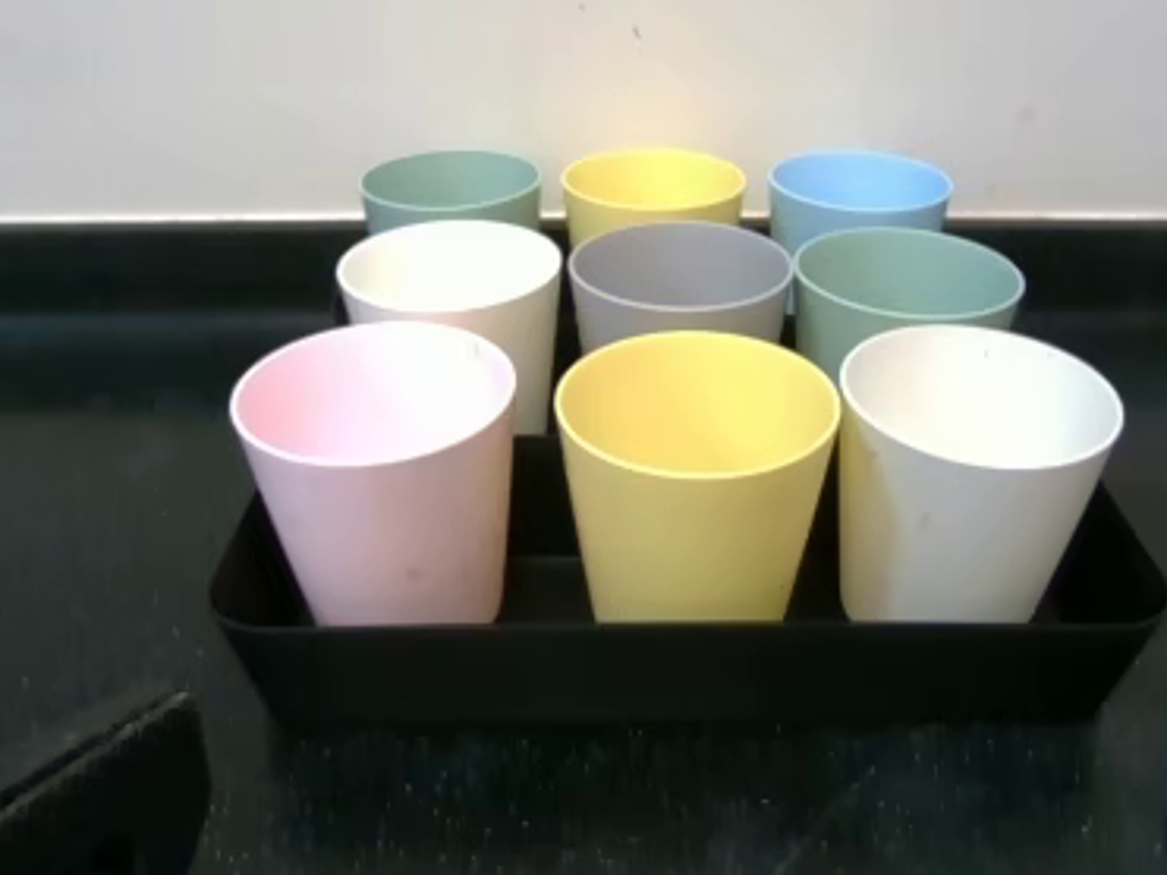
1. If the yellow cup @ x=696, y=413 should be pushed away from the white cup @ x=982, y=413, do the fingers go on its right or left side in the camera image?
Right
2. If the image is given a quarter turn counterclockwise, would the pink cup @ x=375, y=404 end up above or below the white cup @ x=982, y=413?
Below
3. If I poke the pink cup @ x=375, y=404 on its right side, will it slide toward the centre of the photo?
No
